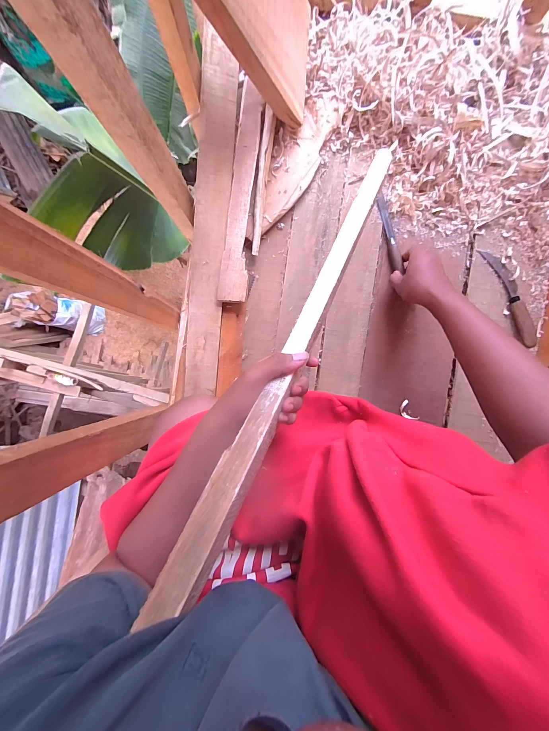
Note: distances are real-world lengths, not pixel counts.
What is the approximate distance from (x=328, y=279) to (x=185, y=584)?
1.182ft

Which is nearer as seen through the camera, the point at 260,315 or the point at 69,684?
the point at 69,684

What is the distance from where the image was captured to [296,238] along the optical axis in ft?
1.810

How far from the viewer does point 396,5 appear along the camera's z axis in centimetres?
49.2

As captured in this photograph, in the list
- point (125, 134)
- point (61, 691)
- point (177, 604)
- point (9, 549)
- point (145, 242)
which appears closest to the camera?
point (61, 691)

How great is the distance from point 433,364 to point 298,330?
0.366 metres

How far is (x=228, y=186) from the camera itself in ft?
1.613

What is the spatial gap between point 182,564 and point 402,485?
0.199 metres

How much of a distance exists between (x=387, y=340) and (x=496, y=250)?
266 millimetres

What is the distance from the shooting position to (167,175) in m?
0.418

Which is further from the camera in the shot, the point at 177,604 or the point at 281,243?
the point at 281,243

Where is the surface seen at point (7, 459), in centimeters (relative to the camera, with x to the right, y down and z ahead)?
(-22.3, 7.9, 23.3)

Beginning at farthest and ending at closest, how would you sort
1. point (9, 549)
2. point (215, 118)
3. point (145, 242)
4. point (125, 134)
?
point (9, 549)
point (145, 242)
point (215, 118)
point (125, 134)

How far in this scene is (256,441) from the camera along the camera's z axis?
27.8 centimetres

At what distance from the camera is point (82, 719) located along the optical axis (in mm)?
153

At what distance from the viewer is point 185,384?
509mm

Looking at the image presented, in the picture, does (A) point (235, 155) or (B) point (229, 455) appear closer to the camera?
(B) point (229, 455)

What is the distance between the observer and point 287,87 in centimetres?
46.1

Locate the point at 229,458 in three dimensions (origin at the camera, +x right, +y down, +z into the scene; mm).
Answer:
(-44, 92, 276)

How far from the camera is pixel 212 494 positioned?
26.3 centimetres

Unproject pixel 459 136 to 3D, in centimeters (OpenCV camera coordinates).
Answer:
(33.9, -42.0, 51.1)

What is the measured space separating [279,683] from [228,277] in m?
0.491

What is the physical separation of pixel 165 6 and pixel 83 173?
1.027 feet
